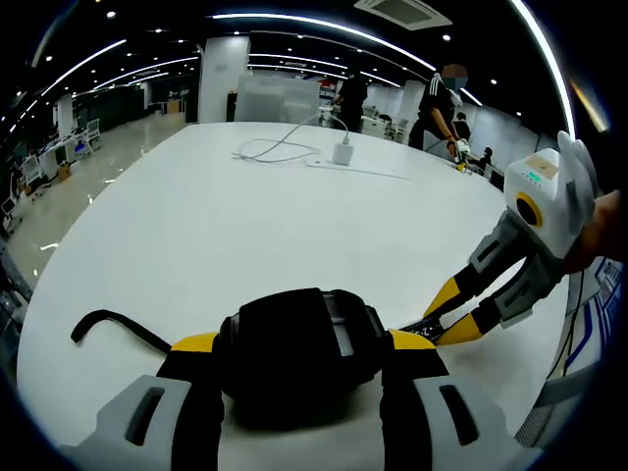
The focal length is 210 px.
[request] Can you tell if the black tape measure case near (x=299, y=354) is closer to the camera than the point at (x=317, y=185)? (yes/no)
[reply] yes
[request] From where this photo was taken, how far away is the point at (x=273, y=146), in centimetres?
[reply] 52.2 cm
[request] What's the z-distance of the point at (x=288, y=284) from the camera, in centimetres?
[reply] 19.1 cm
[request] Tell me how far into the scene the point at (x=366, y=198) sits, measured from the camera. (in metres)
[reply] 0.361 m
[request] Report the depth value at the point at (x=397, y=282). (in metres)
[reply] 0.214 m
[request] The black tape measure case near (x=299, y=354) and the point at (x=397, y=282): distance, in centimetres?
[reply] 18.0 cm
